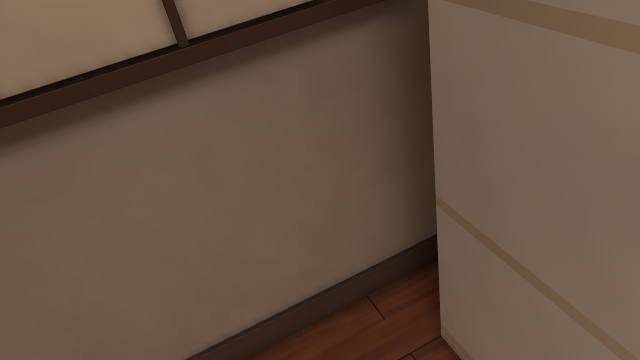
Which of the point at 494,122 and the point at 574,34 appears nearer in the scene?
the point at 574,34

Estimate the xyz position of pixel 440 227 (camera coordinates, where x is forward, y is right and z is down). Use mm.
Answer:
(952, 248, 98)

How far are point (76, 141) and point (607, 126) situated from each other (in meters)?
0.791

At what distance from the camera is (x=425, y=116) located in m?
1.117

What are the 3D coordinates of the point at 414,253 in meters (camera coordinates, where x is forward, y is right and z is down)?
(1.330, 0.272, 0.211)

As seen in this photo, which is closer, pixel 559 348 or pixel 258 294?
pixel 559 348

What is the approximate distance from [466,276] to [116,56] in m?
0.748

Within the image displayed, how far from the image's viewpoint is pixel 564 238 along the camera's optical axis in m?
0.628

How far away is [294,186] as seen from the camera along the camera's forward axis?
104.9 cm

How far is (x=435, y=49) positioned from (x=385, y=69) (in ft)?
0.921

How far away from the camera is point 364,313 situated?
50.60 inches

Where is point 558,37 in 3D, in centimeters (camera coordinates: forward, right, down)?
(51.0, 26.3, -15.7)

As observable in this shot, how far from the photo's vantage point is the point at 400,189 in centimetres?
120.1

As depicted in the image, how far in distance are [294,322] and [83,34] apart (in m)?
0.881

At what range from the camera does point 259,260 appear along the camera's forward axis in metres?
1.110

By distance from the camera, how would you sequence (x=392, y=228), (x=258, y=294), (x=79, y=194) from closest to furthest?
(x=79, y=194) → (x=258, y=294) → (x=392, y=228)

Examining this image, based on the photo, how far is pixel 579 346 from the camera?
690 millimetres

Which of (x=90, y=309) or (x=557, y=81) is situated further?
(x=90, y=309)

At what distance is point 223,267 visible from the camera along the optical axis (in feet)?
3.521

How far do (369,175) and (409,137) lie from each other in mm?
134

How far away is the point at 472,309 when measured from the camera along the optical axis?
96.5 cm

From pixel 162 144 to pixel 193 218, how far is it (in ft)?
0.605

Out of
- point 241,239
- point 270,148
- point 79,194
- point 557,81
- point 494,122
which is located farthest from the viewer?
point 241,239
